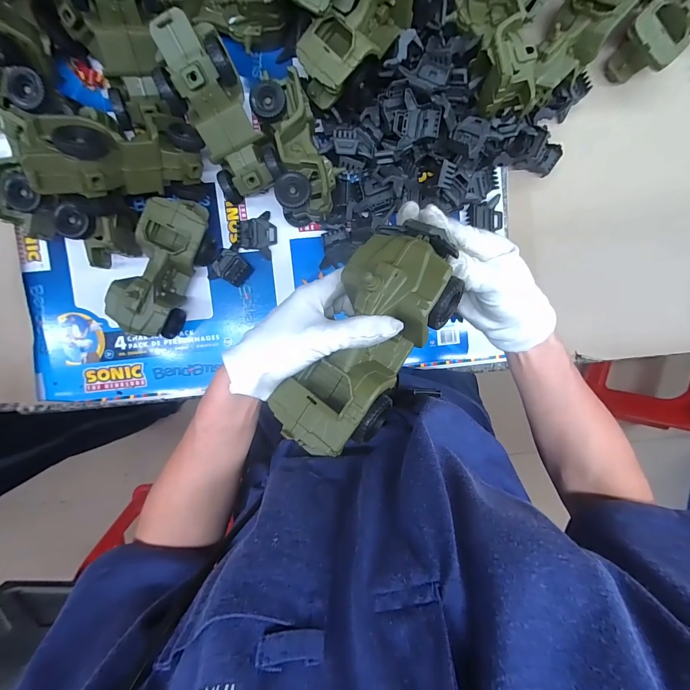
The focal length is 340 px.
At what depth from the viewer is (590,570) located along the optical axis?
17.7 cm

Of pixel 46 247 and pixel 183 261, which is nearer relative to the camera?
pixel 183 261

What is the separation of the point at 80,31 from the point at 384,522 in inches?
24.92

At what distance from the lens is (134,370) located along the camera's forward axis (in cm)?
50.7

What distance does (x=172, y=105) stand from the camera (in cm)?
38.3

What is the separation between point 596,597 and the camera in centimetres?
16.5

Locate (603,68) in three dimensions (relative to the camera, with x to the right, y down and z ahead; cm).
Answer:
(38.2, -40.9, 50.2)

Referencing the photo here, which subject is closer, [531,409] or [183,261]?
[531,409]

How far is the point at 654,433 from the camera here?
1240 mm

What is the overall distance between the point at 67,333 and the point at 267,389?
0.418 meters

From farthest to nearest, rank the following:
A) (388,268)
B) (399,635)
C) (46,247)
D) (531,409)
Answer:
(46,247) → (531,409) → (388,268) → (399,635)

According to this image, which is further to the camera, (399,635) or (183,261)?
(183,261)

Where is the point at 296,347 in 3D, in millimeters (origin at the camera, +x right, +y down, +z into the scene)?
(-35, 2, 246)

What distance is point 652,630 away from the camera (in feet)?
0.560

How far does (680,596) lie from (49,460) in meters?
0.941

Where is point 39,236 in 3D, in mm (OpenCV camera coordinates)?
(-409, -146, 455)

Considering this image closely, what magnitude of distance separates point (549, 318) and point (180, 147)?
458 mm

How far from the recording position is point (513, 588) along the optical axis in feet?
0.521

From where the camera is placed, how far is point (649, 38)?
45.3 cm

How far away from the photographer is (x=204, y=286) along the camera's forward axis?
19.70 inches

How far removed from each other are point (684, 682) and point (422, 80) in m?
0.543

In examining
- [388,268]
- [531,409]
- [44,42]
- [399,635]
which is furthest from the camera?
[44,42]

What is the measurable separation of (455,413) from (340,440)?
0.400 ft
